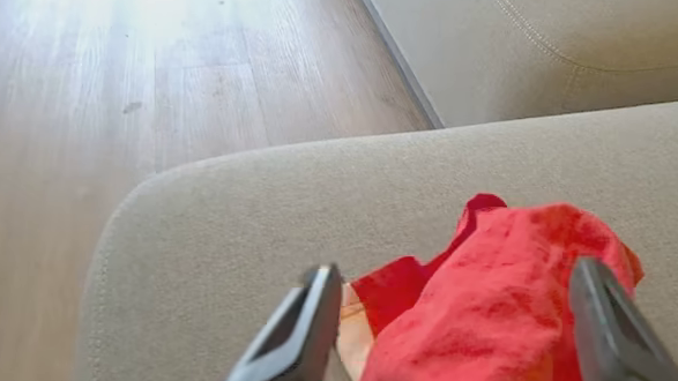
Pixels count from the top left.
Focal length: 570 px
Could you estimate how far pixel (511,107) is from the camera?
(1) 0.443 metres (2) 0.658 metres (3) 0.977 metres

2

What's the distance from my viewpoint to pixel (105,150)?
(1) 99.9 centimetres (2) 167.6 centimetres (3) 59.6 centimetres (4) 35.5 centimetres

1

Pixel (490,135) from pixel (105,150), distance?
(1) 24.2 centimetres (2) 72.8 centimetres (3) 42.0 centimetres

2

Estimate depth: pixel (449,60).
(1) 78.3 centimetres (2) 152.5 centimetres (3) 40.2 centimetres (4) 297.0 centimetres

1

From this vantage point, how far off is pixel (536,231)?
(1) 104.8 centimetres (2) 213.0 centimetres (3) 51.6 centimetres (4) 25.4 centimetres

4

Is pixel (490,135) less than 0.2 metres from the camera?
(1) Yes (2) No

2

